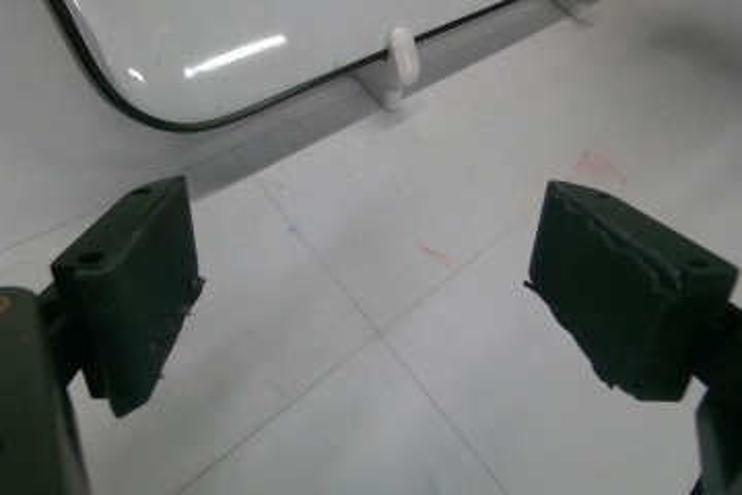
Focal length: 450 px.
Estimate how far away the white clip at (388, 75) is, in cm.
19.7
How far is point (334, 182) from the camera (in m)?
0.183
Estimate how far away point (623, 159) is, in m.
0.232
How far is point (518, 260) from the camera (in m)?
0.186
